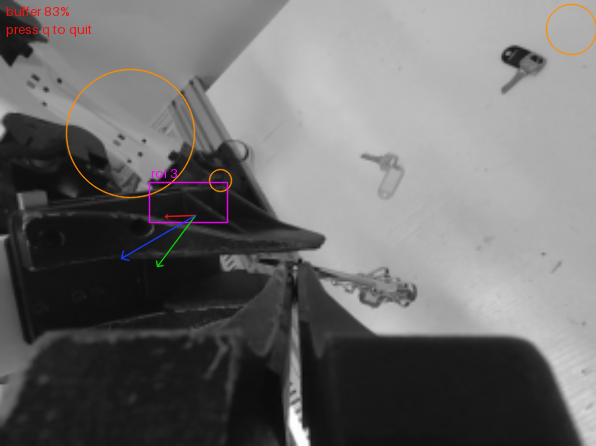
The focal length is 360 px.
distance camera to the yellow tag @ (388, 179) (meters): 0.476
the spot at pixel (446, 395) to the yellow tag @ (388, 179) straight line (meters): 0.464
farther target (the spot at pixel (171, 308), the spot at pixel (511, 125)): spot at pixel (511, 125)
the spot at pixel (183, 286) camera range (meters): 0.182
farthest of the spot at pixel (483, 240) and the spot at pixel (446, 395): spot at pixel (483, 240)
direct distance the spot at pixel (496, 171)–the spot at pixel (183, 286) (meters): 0.374
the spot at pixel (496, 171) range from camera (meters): 0.409
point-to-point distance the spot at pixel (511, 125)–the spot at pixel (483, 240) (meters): 0.137
